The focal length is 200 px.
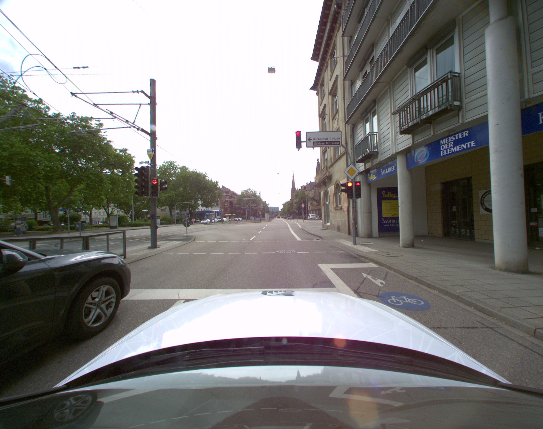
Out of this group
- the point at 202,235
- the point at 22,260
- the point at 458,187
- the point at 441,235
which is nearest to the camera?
the point at 22,260

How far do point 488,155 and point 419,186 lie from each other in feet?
26.5

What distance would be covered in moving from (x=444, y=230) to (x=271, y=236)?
10.2 meters

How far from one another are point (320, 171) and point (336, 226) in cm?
618

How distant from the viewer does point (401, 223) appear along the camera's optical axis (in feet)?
27.8

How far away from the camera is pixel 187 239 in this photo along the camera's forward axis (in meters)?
12.5

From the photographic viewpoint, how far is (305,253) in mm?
7845

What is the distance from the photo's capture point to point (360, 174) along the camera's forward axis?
12292mm

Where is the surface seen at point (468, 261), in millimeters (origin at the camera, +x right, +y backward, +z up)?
(5325, -5588, -1311)

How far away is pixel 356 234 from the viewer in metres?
12.6

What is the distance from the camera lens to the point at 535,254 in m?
6.08

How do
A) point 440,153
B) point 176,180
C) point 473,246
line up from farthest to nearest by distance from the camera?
1. point 176,180
2. point 473,246
3. point 440,153

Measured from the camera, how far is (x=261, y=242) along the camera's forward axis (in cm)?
1165

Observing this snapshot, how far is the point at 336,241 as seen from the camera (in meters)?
11.2

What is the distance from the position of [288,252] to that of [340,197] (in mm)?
8769

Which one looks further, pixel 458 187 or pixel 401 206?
pixel 458 187

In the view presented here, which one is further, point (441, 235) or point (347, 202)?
point (347, 202)

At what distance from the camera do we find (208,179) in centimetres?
7476

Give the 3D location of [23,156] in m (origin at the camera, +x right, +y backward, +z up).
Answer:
(-27.75, -22.39, 6.18)

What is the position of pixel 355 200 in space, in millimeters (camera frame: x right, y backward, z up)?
(5036, -12786, 809)

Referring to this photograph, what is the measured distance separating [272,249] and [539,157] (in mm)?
9915

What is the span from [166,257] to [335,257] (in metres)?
6.08

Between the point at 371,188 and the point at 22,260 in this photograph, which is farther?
the point at 371,188
